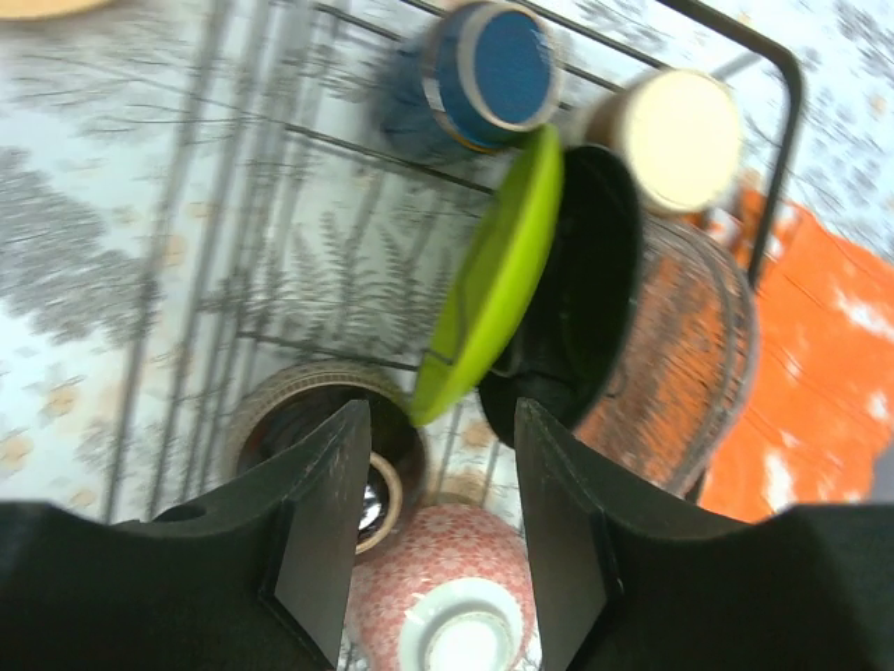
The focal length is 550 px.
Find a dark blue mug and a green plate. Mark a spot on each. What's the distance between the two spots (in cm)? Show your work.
Dark blue mug: at (467, 87), depth ~ 21.8 cm
Green plate: at (500, 271), depth ~ 22.2 cm
Gap in the image plane ~ 7.5 cm
Depth gap = 22.2 - 21.8 = 0.4 cm
Distance = sqrt(gap in the image plane**2 + depth gap**2) = sqrt(7.5**2 + 0.4**2) = 7.5 cm
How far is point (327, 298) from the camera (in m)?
0.318
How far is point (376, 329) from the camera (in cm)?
32.8
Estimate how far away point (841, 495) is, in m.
0.402
